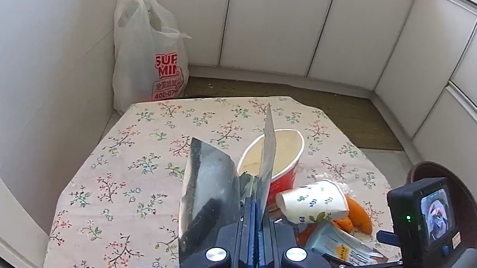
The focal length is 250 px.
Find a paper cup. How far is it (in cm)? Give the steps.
Location: (321, 201)
Endpoints: (307, 185), (316, 222)
Span in the image = √((316 − 307)² + (222 − 185)²) = 38 px
True span ≈ 4.9 cm
Distance from the camera = focal length × true span / span in the image = 250 × 4.9 / 38 = 32.2 cm
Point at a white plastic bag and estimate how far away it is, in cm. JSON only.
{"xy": [151, 64], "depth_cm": 75.6}
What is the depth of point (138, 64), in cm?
73.5
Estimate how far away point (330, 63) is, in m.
1.09
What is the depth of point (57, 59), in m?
0.41
